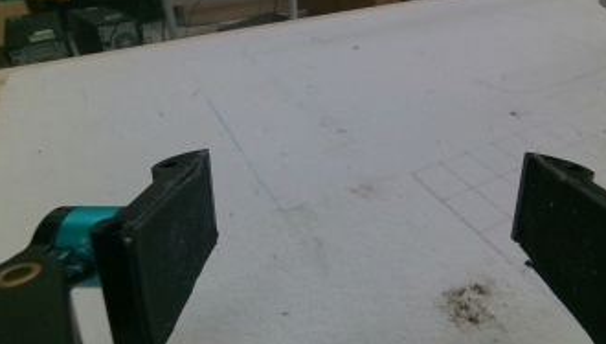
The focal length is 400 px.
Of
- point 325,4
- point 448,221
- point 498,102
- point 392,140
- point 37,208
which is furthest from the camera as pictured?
point 325,4

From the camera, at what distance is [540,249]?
3.52 inches

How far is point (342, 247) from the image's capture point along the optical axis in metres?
0.170

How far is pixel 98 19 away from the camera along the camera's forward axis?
1.470 meters

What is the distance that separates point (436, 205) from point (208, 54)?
0.822 ft

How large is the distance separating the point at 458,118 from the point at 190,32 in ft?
7.537

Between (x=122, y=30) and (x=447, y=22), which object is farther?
(x=122, y=30)

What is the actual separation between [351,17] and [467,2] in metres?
0.156

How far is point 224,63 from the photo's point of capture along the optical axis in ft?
1.103

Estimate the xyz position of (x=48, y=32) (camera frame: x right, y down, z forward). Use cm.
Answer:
(-83.5, -46.1, 133.2)

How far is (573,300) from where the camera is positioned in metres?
0.078

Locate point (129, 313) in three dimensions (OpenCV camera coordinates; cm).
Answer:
(-2.9, 2.4, 6.9)

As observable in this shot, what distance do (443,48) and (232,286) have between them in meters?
0.287

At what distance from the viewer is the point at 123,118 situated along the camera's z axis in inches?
10.50

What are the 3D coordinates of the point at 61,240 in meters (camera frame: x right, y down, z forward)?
(-0.045, 0.012, 0.077)

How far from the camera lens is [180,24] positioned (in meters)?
2.322

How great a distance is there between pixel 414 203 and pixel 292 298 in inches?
2.99

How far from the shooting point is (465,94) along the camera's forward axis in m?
0.277

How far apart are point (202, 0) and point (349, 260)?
6.347ft

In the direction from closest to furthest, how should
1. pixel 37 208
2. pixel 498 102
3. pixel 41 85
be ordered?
pixel 37 208 → pixel 498 102 → pixel 41 85

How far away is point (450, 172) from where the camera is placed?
0.207 m

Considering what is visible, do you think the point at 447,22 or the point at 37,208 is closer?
the point at 37,208

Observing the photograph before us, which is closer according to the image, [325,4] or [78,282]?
[78,282]
